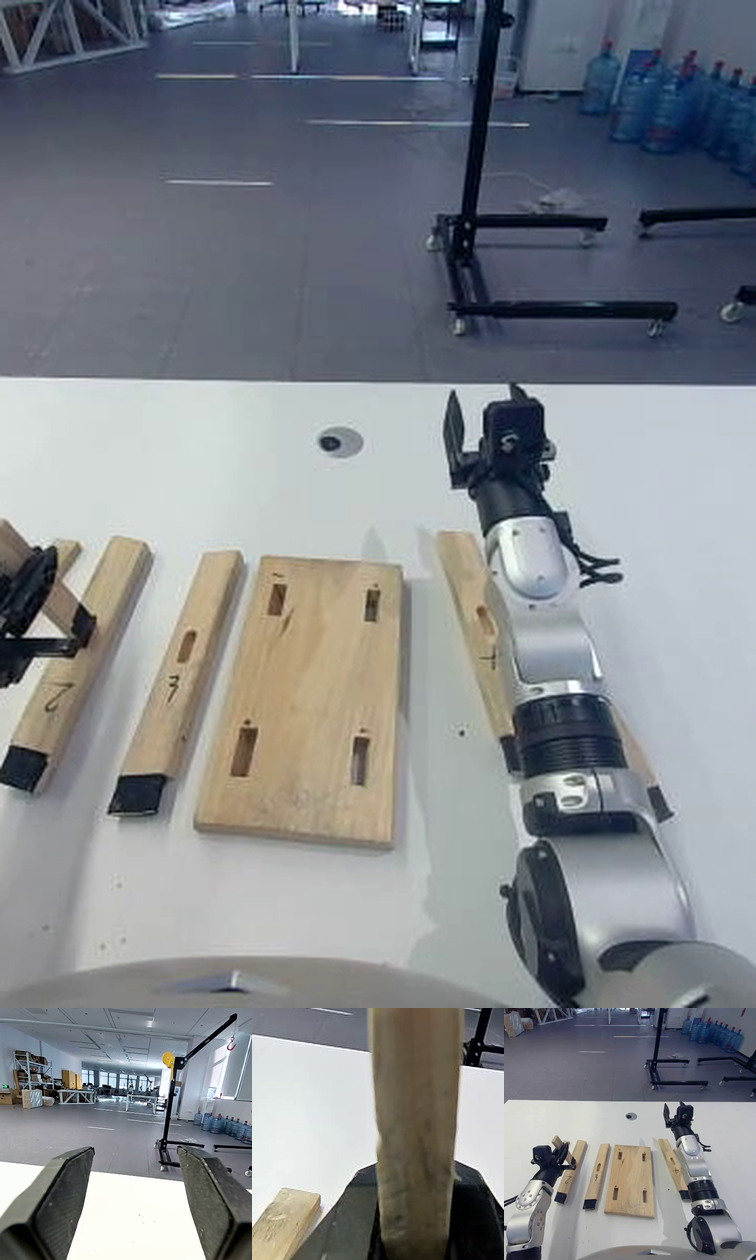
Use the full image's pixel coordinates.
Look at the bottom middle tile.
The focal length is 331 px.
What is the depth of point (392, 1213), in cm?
6.0
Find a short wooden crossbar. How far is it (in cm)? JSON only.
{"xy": [415, 1073], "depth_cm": 5.1}
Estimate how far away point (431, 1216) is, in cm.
6.1
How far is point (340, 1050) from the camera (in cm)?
45.2
